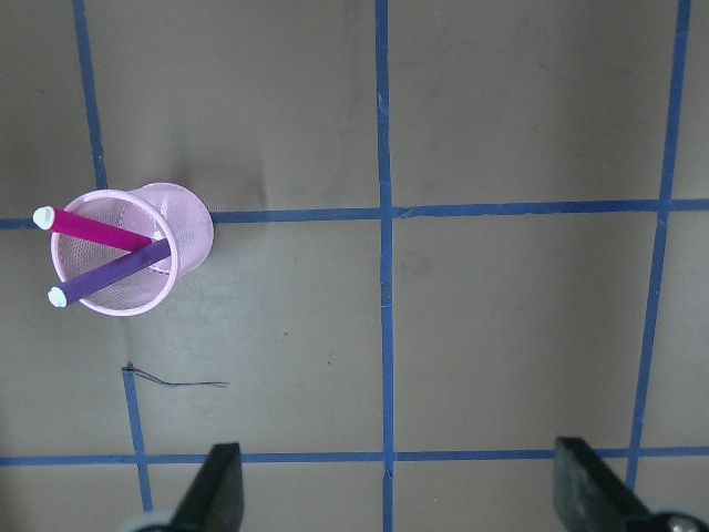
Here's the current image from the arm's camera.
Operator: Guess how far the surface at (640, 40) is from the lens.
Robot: 16.0 in
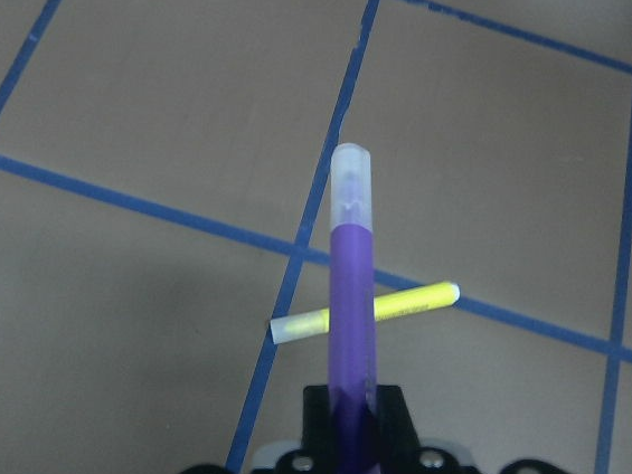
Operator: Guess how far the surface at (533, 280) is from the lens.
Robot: 16.1 in
